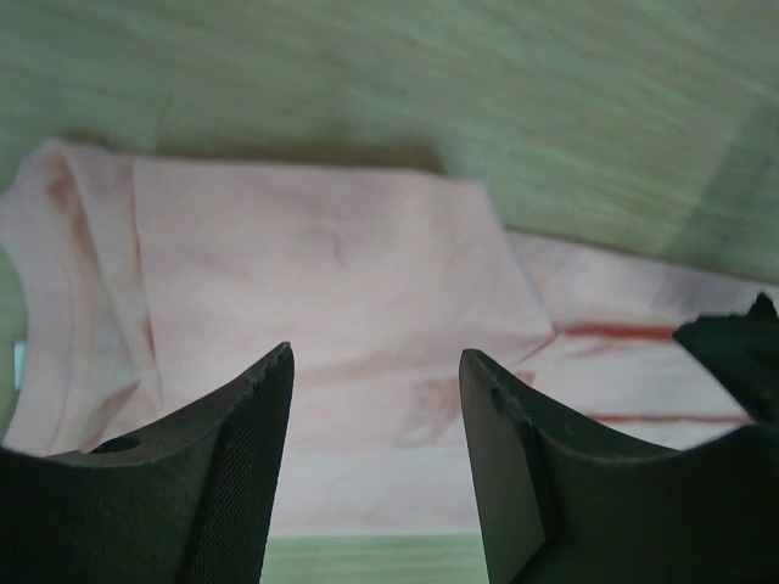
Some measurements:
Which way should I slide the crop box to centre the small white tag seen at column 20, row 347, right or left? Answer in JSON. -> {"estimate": "left"}
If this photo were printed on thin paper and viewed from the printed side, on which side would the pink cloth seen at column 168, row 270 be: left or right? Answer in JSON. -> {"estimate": "left"}
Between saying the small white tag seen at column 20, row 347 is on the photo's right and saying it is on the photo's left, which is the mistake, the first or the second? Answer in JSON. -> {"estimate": "the first"}
